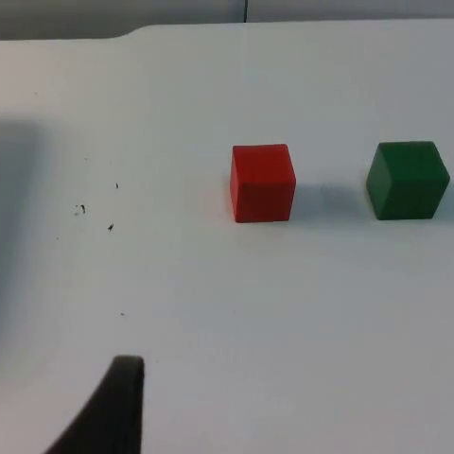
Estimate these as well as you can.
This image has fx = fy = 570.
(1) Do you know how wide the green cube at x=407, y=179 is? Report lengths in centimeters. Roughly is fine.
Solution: 8 centimeters
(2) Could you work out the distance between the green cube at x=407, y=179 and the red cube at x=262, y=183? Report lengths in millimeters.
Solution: 119 millimeters
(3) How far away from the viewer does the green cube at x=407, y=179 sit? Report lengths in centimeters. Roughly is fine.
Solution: 48 centimeters
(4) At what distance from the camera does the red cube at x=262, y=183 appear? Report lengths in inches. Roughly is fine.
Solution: 19 inches
